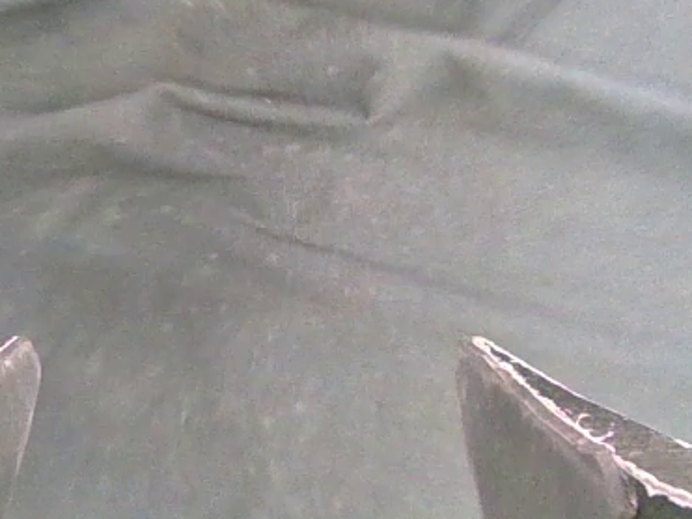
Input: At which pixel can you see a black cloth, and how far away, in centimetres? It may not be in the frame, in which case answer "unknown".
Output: (290, 266), 24.4 cm
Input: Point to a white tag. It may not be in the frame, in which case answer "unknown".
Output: unknown
